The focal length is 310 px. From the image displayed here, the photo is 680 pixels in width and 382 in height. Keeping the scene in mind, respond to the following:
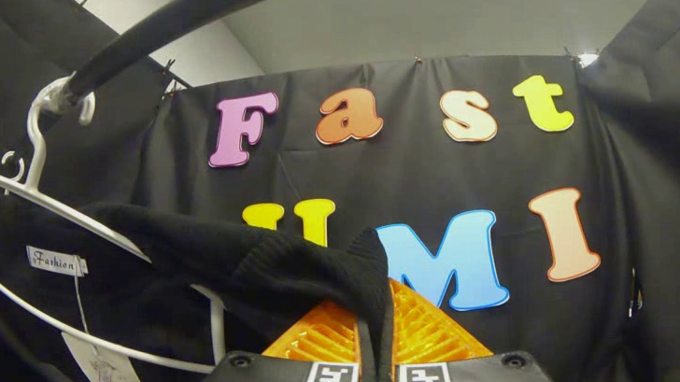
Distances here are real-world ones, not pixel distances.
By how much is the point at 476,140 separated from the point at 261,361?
90.3 centimetres

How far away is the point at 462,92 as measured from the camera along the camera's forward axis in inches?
36.23

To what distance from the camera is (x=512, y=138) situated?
0.795 meters

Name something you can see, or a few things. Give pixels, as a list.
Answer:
- white wire hanger [35, 157]
- black knitted garment [219, 265]

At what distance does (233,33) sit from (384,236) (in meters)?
2.644

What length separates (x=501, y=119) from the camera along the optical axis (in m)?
0.837

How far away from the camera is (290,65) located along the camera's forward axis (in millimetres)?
2849

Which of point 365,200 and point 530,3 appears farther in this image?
point 530,3

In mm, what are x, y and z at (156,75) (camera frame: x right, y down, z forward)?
(-921, -586, 1163)

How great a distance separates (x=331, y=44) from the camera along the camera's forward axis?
2.502 m

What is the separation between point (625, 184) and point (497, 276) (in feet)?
1.645

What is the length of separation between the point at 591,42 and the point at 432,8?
175.9 cm

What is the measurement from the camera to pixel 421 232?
78.0cm

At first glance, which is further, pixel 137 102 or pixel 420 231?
pixel 137 102

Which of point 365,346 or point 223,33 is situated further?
point 223,33

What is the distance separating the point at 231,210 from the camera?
95.6 cm

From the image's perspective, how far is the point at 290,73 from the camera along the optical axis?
3.826 feet

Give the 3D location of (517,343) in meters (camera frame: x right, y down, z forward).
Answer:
(0.423, 0.466, 0.579)
